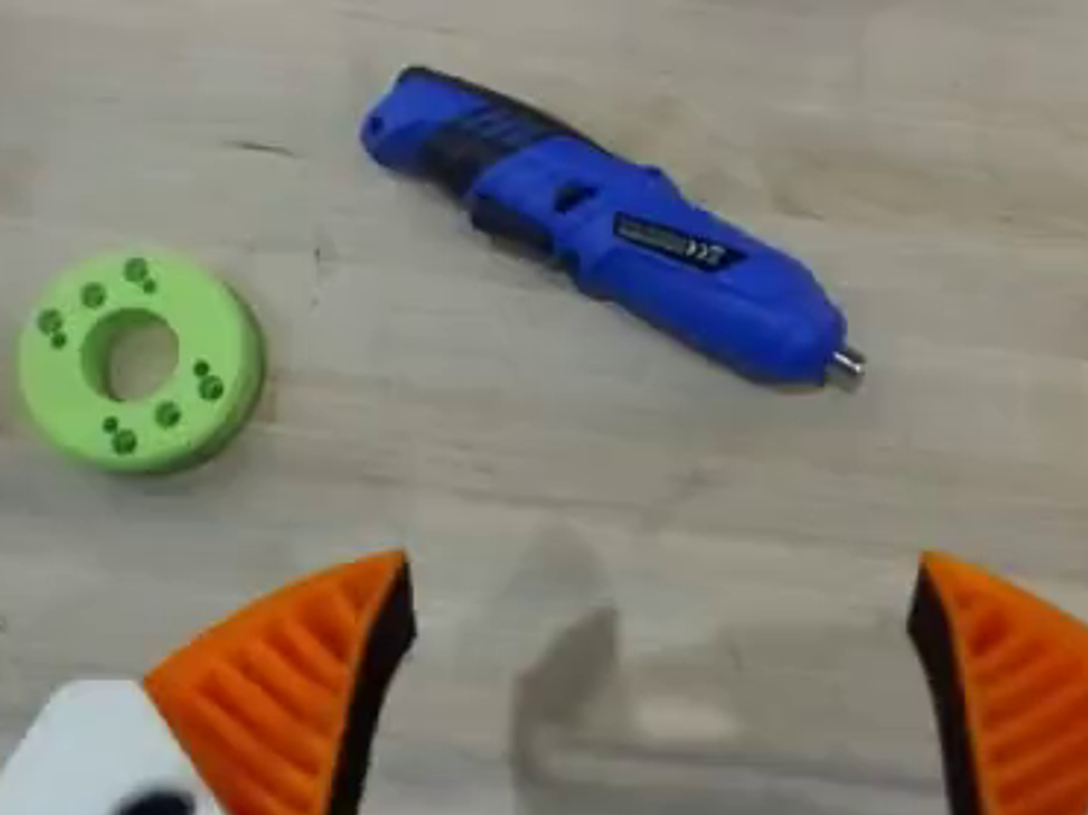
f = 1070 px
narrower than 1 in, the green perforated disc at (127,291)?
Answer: no
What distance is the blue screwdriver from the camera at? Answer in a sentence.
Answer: The blue screwdriver lies at roughly 16.0 in from the camera.
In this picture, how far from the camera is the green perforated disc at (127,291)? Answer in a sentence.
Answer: The green perforated disc at (127,291) is at a depth of 16.5 in.
